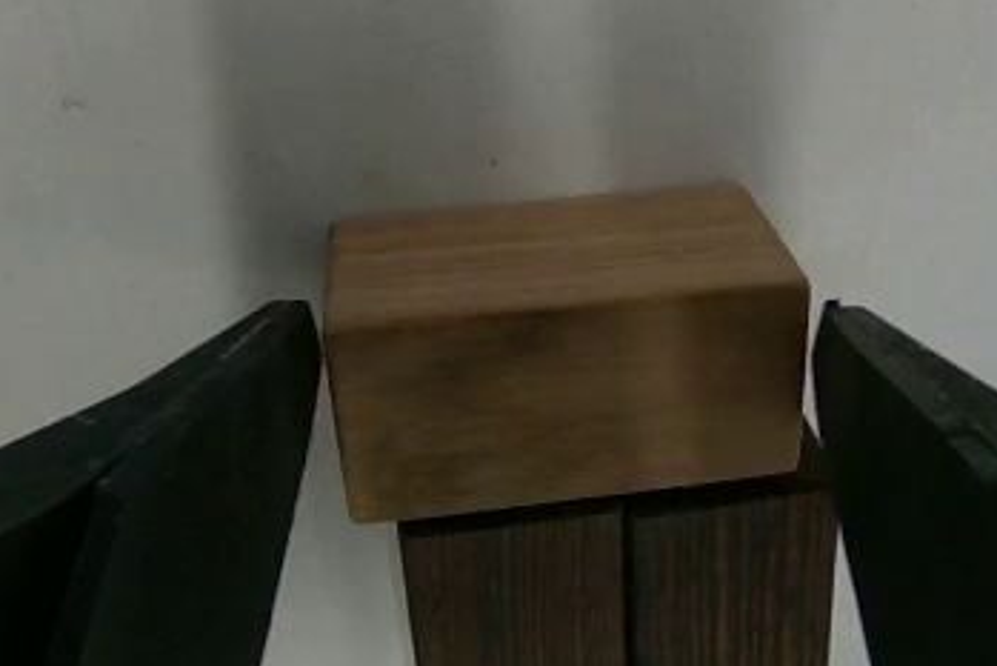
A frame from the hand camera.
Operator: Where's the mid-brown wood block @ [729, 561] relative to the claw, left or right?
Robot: Right
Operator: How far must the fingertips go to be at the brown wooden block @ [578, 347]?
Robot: 12 millimetres
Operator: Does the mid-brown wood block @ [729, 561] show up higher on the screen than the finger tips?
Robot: No
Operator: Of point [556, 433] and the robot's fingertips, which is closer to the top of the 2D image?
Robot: The robot's fingertips
